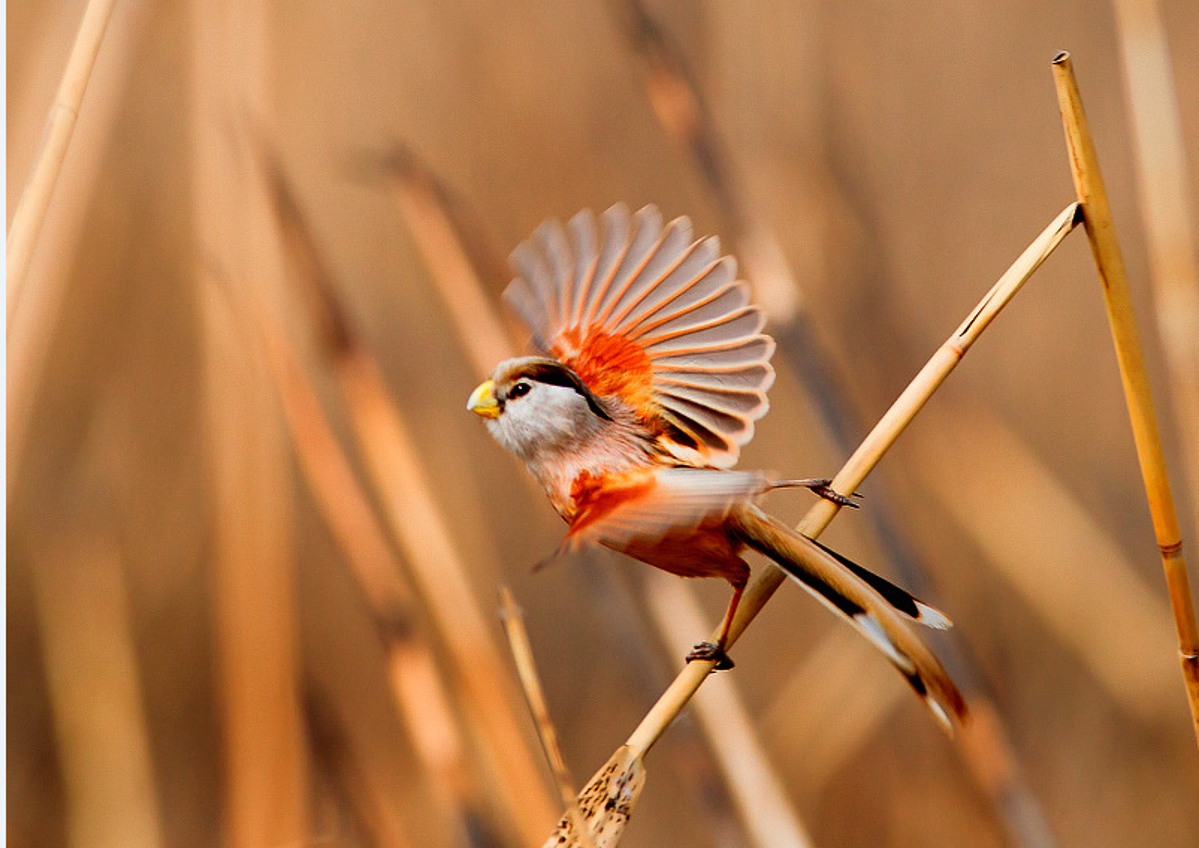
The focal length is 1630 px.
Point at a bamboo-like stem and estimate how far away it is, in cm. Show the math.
Position in the image: (1130, 370)
Edges: (1065, 53), (1196, 735)
Size in pixels = √((1196 − 1065)² + (735 − 53)²) = 694 px
Actual size ≈ 19.4 cm
Depth = focal length × actual size / size in pixels = 1630 × 19.4 / 694 = 45.6 cm
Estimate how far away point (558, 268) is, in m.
0.529
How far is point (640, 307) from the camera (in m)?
0.513
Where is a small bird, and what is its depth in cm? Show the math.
Position in the image: (669, 425)
Edges: (525, 241), (947, 726)
Size in pixels = √((947 − 525)² + (726 − 241)²) = 643 px
Actual size ≈ 19.2 cm
Depth = focal length × actual size / size in pixels = 1630 × 19.2 / 643 = 48.7 cm
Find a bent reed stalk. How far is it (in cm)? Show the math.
Position in the image: (863, 464)
Edges: (634, 756), (1074, 204)
Size in pixels = √((1074 − 634)² + (756 − 204)²) = 706 px
Actual size ≈ 20.6 cm
Depth = focal length × actual size / size in pixels = 1630 × 20.6 / 706 = 47.6 cm
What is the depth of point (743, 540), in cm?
46.7
